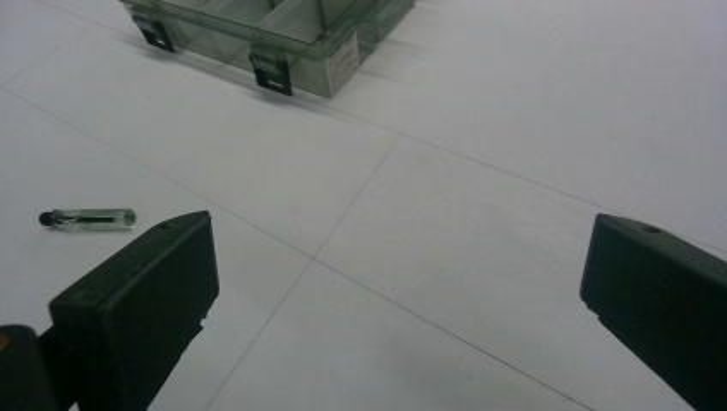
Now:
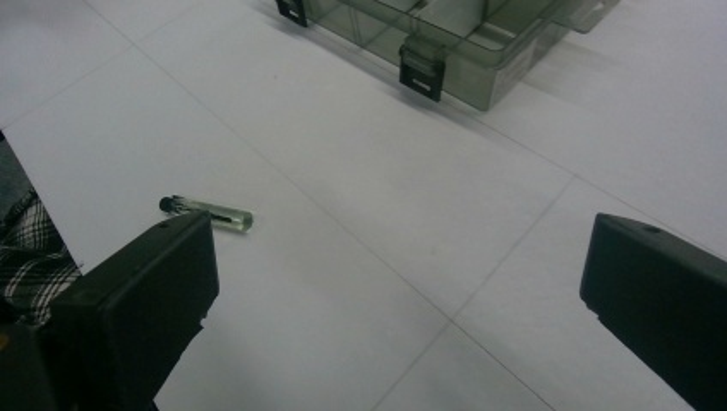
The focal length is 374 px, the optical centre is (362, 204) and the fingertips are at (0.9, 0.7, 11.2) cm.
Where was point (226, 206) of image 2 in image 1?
[106, 209]
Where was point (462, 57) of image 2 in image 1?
[301, 56]
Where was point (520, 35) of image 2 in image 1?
[336, 32]
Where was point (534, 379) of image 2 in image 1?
[379, 285]
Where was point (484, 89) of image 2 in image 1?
[322, 79]
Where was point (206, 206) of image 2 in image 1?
[86, 212]
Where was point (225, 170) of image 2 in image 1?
[105, 180]
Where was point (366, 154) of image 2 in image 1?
[234, 146]
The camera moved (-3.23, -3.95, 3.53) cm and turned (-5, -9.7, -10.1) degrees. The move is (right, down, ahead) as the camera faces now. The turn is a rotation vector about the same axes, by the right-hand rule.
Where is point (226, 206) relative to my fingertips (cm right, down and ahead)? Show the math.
In image 1: (106, 209)
Lens distortion: small
With the camera's turn undone = (106, 209) rotated by (5, 9.7, 10.1) degrees = (194, 141)
Parallax in y = 141 − 206 = -65 px
Pixels from centre = 141 − 204 = -63 px
Depth = (focal length × move down − pixels from centre × move ahead) / parallax = (374 × (-3.95) − (-63) × 3.53) / (-65) = (-1477.3 − (-222.39)) / (-65) = -1254.91 / (-65) = 19.3 cm
Right of the camera = (x − centre x) × depth / focal length = (226 − 362) × 19.3 / 374 = -7.0 cm
Down from the camera = (y − centre y) × depth / focal length = (206 − 204) × 19.3 / 374 = 0.1 cm
From the fingertips = (right, down, depth) − fingertips = (-7.0, 0.1, 19.3) − (0.9, 0.7, 11.2) = (-7.9, -0.6, 8.1) cm
Between the fingers? no
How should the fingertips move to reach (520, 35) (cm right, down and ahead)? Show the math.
In image 1: (336, 32)
Lens distortion: small
With the camera's turn undone = (336, 32) rotated by (5, 9.7, 10.1) degrees = (435, -7)
Parallax in x = 435 − 520 = -85 px
Pixels from centre = 435 − 362 = 73 px
Depth = (focal length × move right − pixels from centre × move ahead) / parallax = (374 × (-3.23) − 73 × 3.53) / (-85) = (-1208.02 − 257.69) / (-85) = -1465.71 / (-85) = 17.2 cm
Right of the camera = (x − centre x) × depth / focal length = (520 − 362) × 17.2 / 374 = 7.3 cm
Down from the camera = (y − centre y) × depth / focal length = (35 − 204) × 17.2 / 374 = -7.8 cm
From the fingertips = (right, down, depth) − fingertips = (7.3, -7.8, 17.2) − (0.9, 0.7, 11.2) = (6.4, -8.5, 6.0) cm
Between the fingers? no
